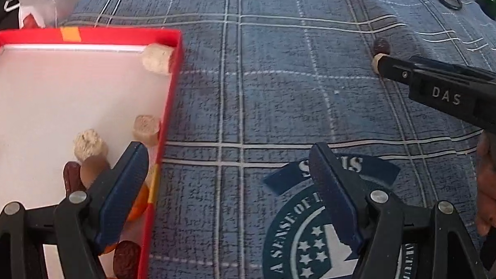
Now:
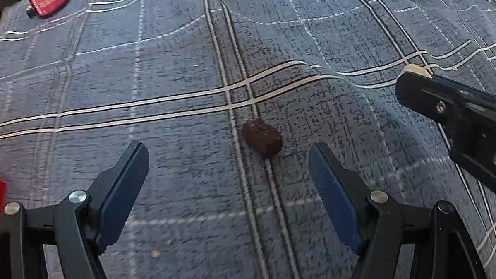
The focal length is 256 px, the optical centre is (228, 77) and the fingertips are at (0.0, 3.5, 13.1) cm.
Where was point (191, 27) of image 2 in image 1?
out of view
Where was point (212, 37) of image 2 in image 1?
out of view
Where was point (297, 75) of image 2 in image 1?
[395, 21]
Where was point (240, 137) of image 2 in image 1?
[370, 45]
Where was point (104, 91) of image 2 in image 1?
[276, 8]
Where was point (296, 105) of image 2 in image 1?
[395, 35]
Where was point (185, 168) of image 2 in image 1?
[344, 53]
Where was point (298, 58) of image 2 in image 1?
[395, 15]
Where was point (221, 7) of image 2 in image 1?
out of view
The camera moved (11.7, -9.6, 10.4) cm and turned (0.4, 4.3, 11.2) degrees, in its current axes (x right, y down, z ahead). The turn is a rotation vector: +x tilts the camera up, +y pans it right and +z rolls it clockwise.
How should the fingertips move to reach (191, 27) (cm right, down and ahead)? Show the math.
Match in image 1: out of view, so can't triangulate
Depth: about 21.1 cm
Right of the camera: about -3.2 cm
Down from the camera: about -4.2 cm
From the fingertips = (right, down, depth) - fingertips = (-3.2, -4.2, 21.1) - (0.0, 3.5, 13.1) = (-3.2, -7.7, 8.0) cm
Between the fingers? no
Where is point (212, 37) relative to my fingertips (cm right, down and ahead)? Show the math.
Match in image 1: out of view, so can't triangulate
Depth: about 19.7 cm
Right of the camera = (x - centre x) * depth / focal length = (212 - 228) * 19.7 / 256 = -1.2 cm
Down from the camera = (y - centre y) * depth / focal length = (37 - 77) * 19.7 / 256 = -3.1 cm
From the fingertips = (right, down, depth) - fingertips = (-1.2, -3.1, 19.7) - (0.0, 3.5, 13.1) = (-1.2, -6.6, 6.6) cm
Between the fingers? no
